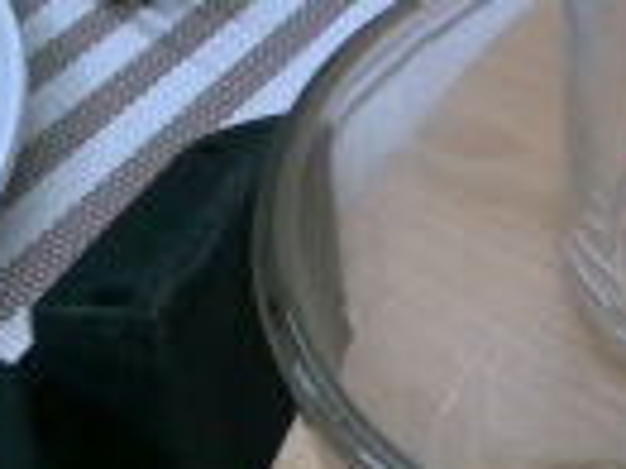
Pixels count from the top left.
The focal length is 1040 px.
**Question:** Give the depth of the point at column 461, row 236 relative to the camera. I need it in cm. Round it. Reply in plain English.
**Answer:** The depth of the point at column 461, row 236 is 12 centimetres.

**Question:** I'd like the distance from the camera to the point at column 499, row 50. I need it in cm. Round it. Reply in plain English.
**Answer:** The range from the camera to the point at column 499, row 50 is 10 centimetres.

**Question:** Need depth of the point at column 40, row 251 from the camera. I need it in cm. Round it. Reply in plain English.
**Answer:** The depth of the point at column 40, row 251 is 23 centimetres.

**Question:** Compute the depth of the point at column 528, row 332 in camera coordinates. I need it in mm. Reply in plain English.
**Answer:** The point at column 528, row 332 is at a depth of 139 millimetres.

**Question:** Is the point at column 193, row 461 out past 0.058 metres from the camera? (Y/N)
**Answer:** Y

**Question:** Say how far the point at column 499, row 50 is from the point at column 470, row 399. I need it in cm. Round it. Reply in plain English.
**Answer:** Between the point at column 499, row 50 and the point at column 470, row 399, the distance is 6 centimetres.

